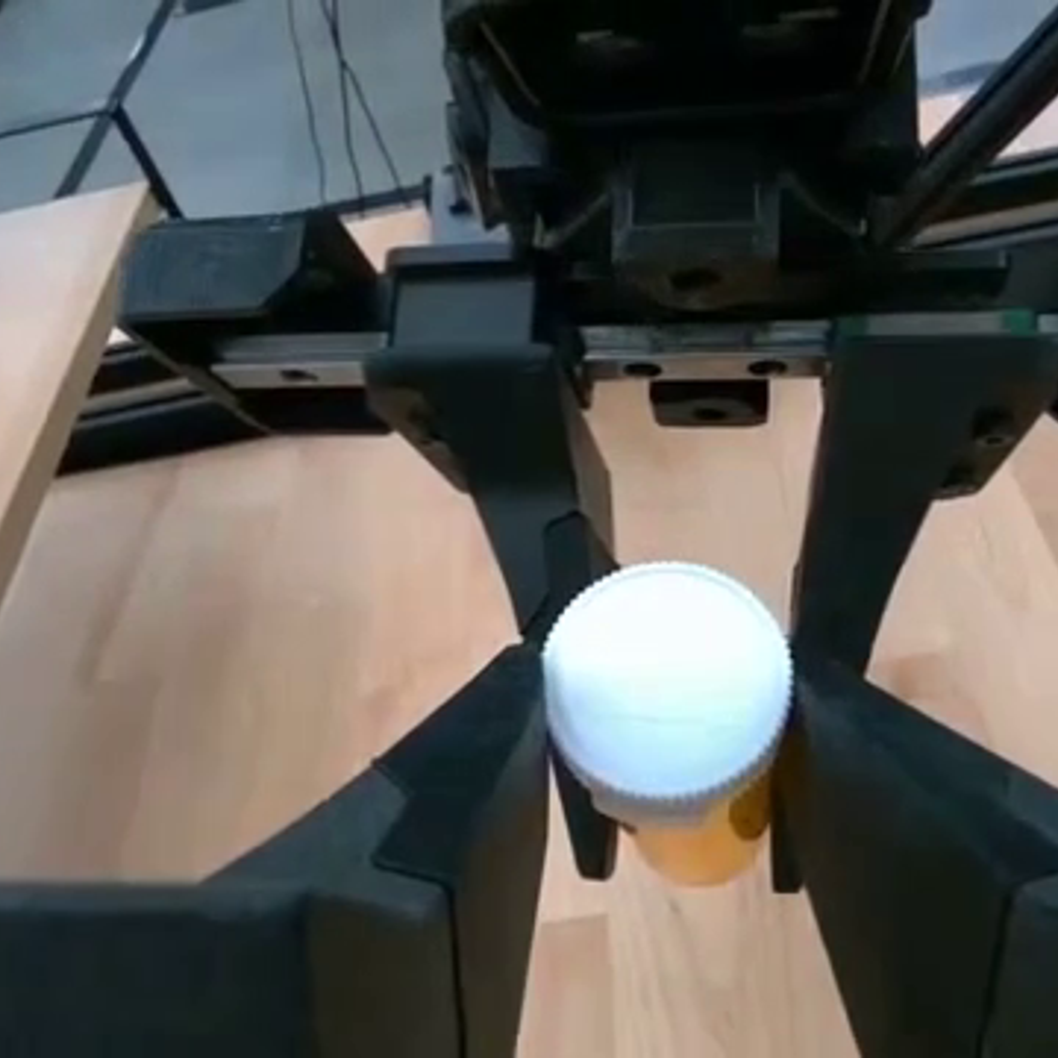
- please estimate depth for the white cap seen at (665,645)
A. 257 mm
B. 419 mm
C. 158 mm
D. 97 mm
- D
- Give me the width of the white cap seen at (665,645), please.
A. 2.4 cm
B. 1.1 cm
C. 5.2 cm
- A
